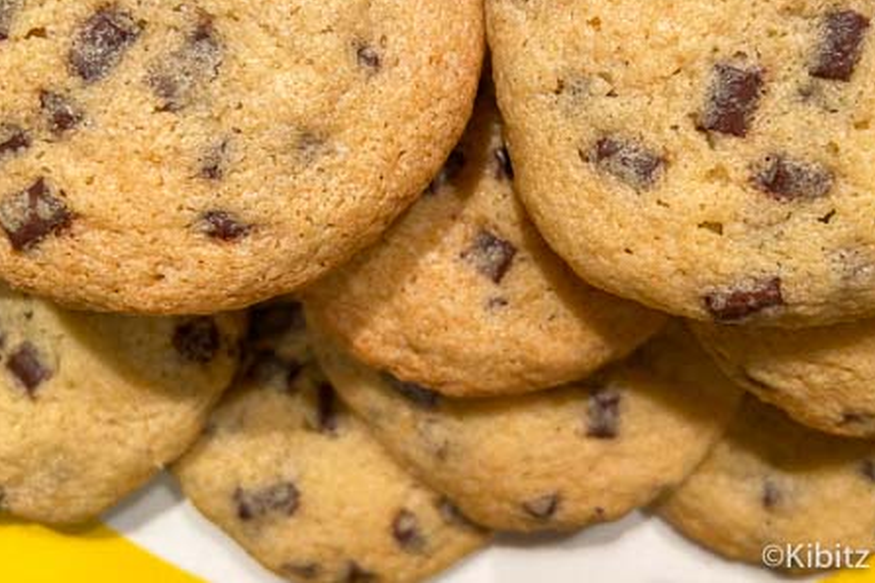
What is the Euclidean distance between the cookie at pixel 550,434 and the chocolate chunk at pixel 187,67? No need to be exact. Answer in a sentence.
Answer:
Measured point to point, the cookie at pixel 550,434 and the chocolate chunk at pixel 187,67 are 10cm apart.
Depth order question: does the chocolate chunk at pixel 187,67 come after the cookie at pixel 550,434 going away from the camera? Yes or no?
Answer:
no
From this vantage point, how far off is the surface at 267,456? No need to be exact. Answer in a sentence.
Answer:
The estimated depth of the surface at 267,456 from the camera is 31cm.
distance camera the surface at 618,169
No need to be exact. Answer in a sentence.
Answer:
In this image, the depth of the surface at 618,169 is roughly 23cm.
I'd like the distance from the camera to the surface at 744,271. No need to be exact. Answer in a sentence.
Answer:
The estimated depth of the surface at 744,271 from the camera is 23cm.
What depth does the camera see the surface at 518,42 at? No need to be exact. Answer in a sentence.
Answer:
The camera is separated from the surface at 518,42 by 24cm.
